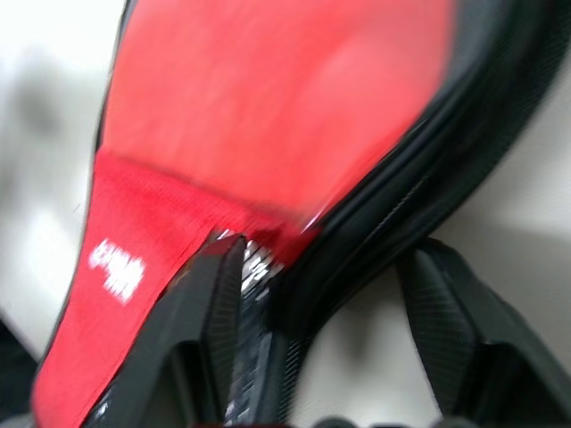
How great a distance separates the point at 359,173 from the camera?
0.295 ft

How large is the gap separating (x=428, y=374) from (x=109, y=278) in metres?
0.12

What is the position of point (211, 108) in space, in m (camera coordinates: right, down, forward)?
(-0.025, -0.038, 0.126)

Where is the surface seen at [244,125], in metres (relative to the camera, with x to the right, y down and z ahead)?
(-0.012, -0.030, 0.117)

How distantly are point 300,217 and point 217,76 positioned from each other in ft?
0.22

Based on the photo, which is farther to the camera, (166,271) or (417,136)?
(166,271)

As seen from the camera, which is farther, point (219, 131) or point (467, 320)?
point (219, 131)

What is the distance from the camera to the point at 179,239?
4.82 inches

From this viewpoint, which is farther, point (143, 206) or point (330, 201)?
point (143, 206)

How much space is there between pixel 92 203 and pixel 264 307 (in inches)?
3.95

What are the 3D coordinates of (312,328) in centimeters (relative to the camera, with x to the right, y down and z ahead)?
(0.9, 3.4, 10.4)

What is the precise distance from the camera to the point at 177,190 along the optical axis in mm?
127

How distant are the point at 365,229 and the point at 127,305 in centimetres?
9.7

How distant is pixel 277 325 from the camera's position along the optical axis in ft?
0.34

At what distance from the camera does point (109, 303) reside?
13.9cm

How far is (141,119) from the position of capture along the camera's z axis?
0.15m

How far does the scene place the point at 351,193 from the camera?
89 mm

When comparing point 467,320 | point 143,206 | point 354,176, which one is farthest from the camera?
point 143,206

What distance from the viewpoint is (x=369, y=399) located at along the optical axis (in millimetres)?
105

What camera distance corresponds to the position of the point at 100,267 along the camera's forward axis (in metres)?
0.15

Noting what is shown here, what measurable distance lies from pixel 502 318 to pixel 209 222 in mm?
84

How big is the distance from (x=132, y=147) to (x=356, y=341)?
0.11 meters

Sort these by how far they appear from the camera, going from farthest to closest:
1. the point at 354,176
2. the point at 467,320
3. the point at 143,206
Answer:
1. the point at 143,206
2. the point at 354,176
3. the point at 467,320
